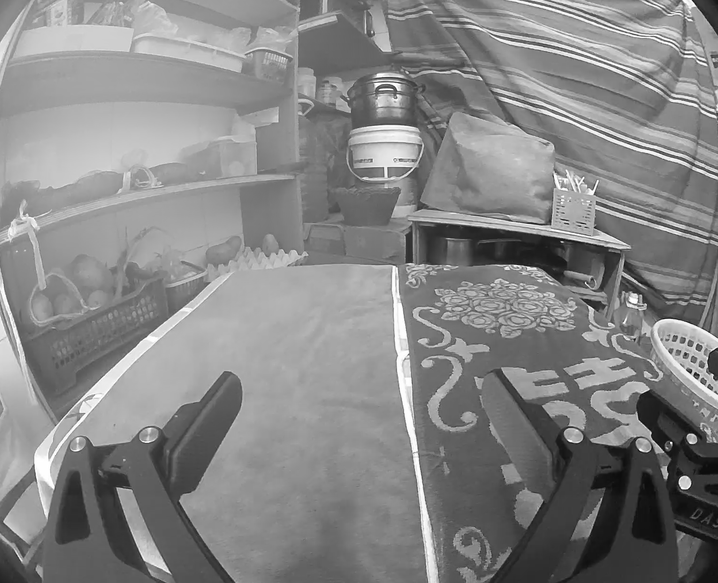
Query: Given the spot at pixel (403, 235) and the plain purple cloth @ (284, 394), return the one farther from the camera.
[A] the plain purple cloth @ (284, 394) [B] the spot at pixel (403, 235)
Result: B
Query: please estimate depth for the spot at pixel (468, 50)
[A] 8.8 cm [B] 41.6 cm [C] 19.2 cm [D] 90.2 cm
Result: D
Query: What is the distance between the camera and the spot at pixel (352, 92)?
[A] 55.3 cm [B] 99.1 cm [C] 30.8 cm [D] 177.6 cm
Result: B
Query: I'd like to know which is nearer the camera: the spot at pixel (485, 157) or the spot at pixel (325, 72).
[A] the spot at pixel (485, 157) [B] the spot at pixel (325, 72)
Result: A
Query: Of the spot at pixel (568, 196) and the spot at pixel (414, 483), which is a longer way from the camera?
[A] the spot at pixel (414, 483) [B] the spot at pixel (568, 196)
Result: B
